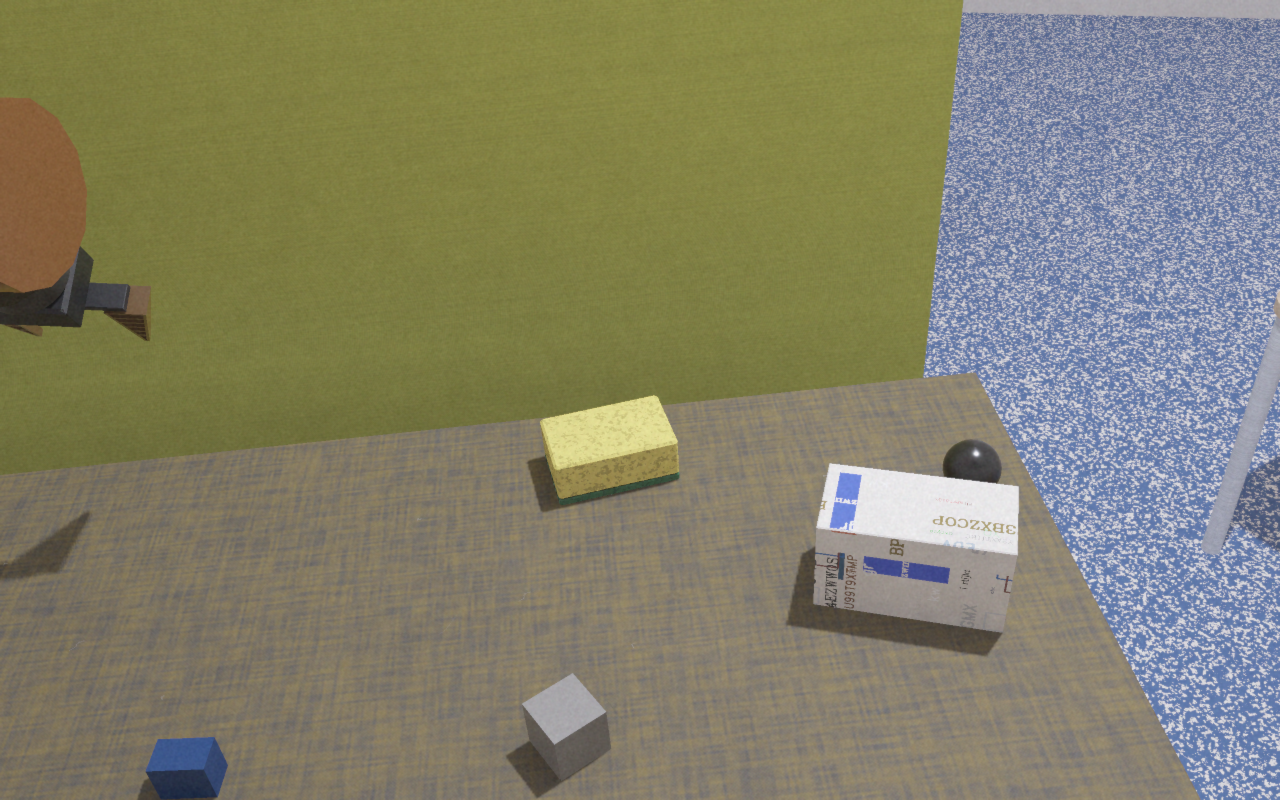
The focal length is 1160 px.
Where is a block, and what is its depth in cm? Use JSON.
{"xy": [567, 726], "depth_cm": 69.4}
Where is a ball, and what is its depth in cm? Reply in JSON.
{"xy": [972, 462], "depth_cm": 85.1}
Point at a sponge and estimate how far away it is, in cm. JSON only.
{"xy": [610, 449], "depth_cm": 88.7}
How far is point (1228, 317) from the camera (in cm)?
227.1
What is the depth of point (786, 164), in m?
1.039
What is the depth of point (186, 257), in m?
1.044
